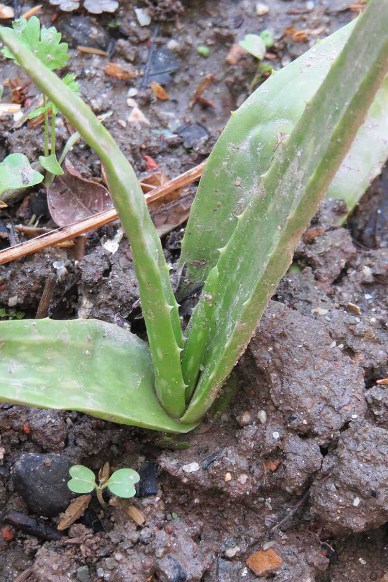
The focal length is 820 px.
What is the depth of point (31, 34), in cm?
25.6
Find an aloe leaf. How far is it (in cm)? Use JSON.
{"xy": [198, 333], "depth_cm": 22.4}
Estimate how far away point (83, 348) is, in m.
0.223
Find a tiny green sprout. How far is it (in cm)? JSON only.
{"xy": [113, 483], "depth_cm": 22.7}
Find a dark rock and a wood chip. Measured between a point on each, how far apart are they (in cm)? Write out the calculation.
Dark rock: pixel (43, 482), depth: about 23.5 cm
Wood chip: pixel (73, 511), depth: about 23.8 cm
Difference in the image plane: about 1.2 cm
Depth difference = 23.8 - 23.5 = 0.3 cm
Total distance = sqrt(difference in the image plane^2 + depth difference^2) = sqrt(1.2^2 + 0.3^2) = 1.2 cm
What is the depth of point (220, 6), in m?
0.356
